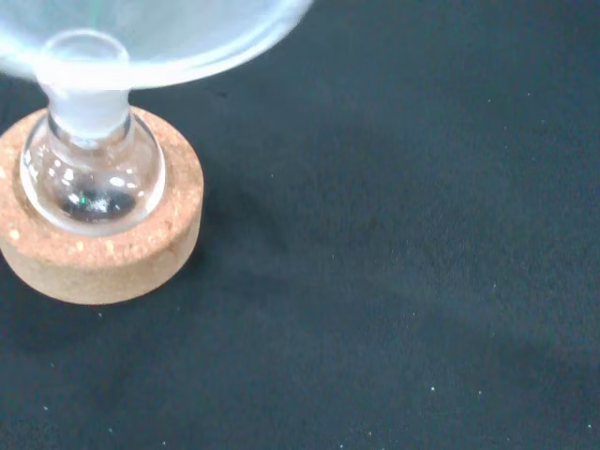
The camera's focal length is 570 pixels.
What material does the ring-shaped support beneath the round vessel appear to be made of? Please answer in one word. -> Cork
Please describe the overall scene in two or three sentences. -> A small, transparent round-bottomed vessel with a short neck rests in a ring-shaped support on the left side of the view. A large, blurred, translucent object with a curved edge extends across the upper left, partly overlapping the neck of the vessel. The remainder of the surface is mostly bare, apart from scattered pale specks.
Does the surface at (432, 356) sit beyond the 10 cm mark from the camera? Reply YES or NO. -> YES
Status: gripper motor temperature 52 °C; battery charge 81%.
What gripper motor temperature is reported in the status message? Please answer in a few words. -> It is 52 °C.
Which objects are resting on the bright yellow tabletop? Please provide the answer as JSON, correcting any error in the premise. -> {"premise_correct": false, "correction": "The surface is black or very dark, not bright yellow.", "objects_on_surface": ["ring-shaped support holding a small round-bottomed vessel"]}
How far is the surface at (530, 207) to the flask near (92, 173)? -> approximately 21.7 cm
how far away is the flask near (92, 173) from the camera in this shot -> approximately 18.9 cm
